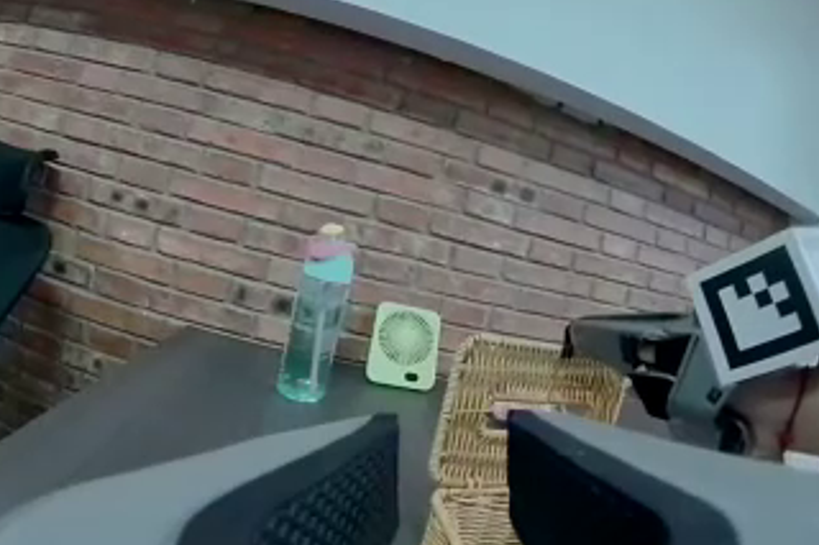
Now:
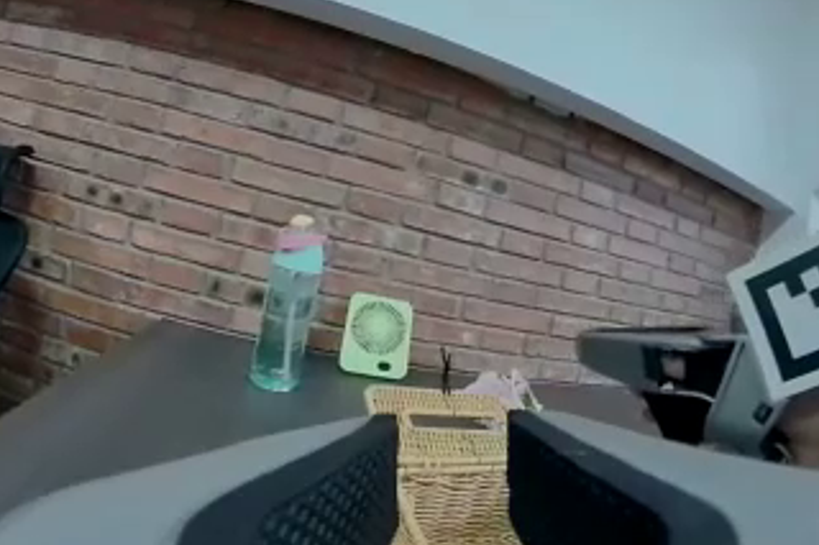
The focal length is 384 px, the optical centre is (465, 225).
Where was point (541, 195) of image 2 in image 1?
[570, 204]
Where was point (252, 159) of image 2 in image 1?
[279, 167]
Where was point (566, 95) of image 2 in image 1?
[596, 103]
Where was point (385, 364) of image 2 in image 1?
[412, 375]
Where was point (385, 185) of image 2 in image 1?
[413, 193]
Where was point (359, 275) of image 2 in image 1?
[387, 284]
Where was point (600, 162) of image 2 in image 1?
[628, 170]
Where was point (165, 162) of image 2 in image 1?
[191, 168]
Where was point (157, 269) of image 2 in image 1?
[182, 276]
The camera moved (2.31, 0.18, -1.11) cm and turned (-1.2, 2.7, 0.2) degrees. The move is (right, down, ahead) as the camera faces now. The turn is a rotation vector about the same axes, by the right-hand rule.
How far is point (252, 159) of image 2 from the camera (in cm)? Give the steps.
In image 1: (279, 167)
Lens distortion: too large to triangulate
Depth by eye ≈ 72.7 cm
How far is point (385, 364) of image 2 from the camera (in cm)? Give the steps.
In image 1: (412, 375)
Lens distortion: small
With the camera's turn undone = (412, 375) rotated by (1.2, -2.7, -0.2) degrees = (394, 367)
Disparity in x = 394 − 385 = 9 px, too small to triangulate
Depth by eye ≈ 72.9 cm
